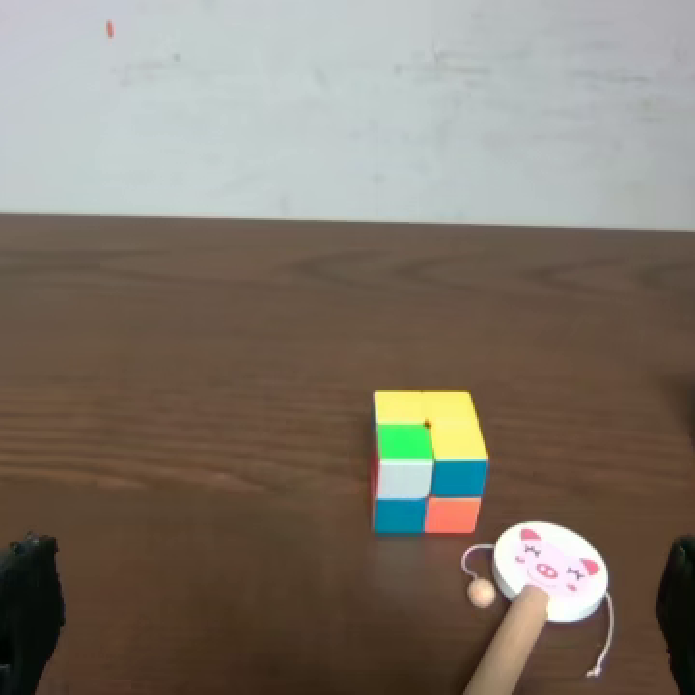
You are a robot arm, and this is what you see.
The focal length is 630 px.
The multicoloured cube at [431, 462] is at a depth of 279 mm.
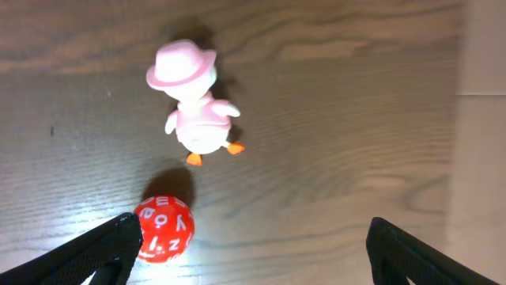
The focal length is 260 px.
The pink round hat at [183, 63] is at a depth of 212 mm.
